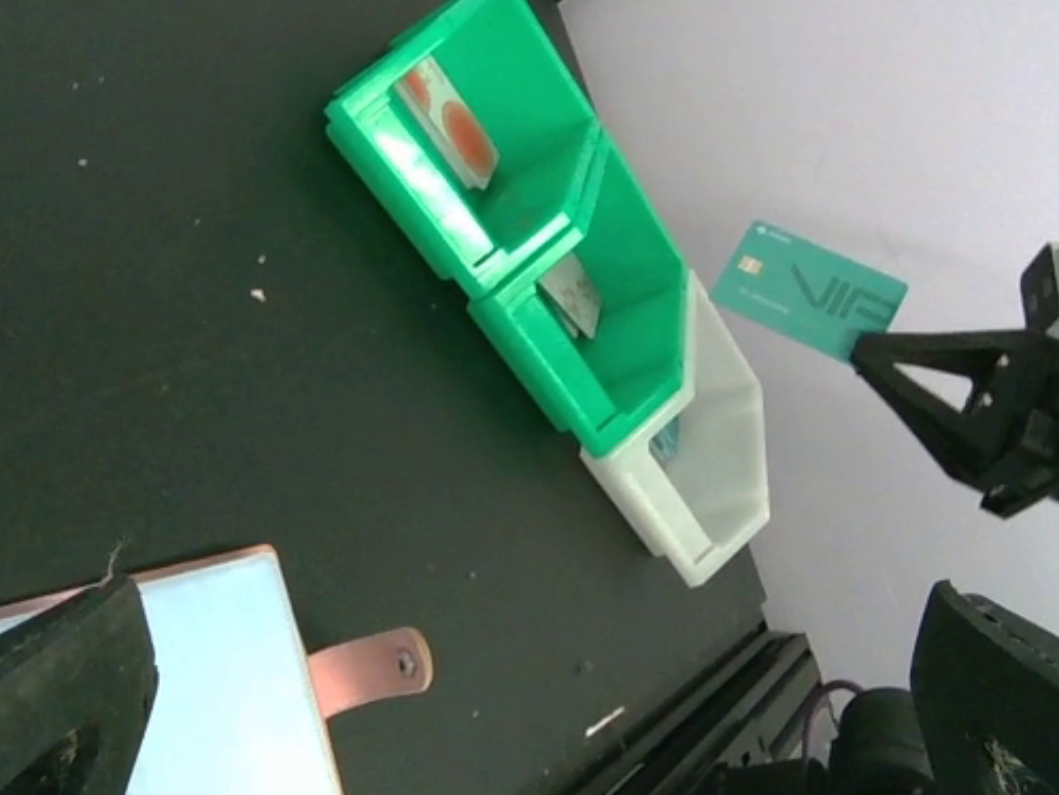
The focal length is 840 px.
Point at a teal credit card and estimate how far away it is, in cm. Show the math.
Location: (809, 290)
Opposite edges: (732, 257), (886, 328)
Span in the image = √((886 − 732)² + (328 − 257)²) = 170 px
Physical span ≈ 8.3 cm
Depth = focal length × physical span ÷ span in the image = 840 × 8.3 ÷ 170 = 41.0 cm
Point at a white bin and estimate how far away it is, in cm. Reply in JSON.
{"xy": [709, 468], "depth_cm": 59.3}
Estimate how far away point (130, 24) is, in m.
0.330
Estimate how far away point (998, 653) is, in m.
0.078
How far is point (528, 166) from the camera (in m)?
0.534
